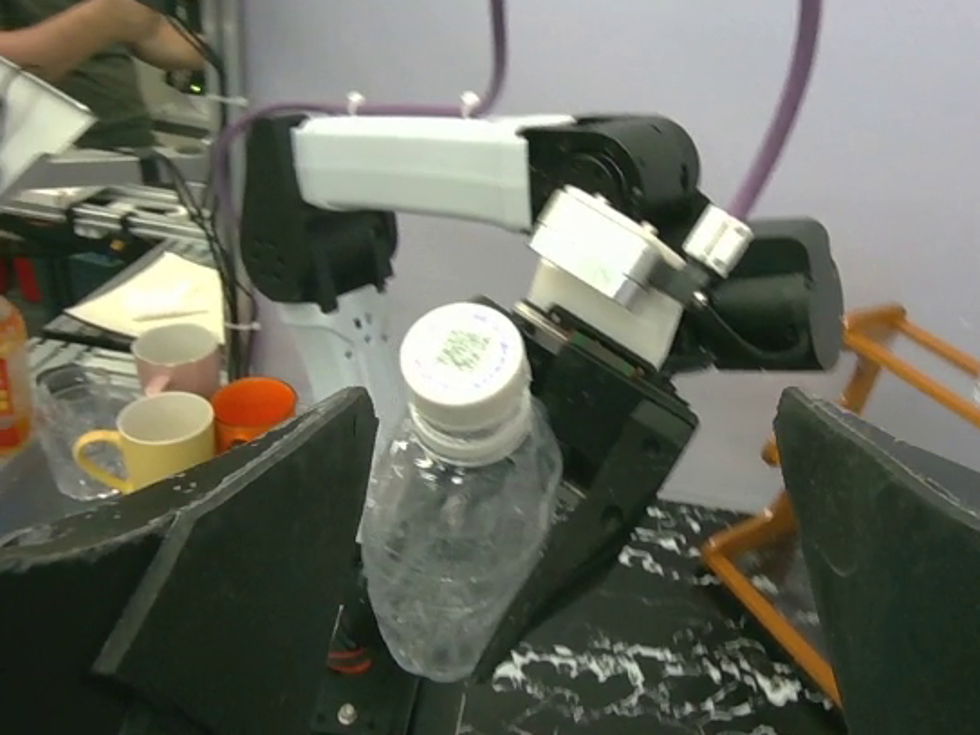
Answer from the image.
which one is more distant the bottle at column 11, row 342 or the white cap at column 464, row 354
bottle
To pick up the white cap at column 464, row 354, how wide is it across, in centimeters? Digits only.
3.1
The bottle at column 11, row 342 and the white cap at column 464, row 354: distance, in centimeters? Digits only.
73.7
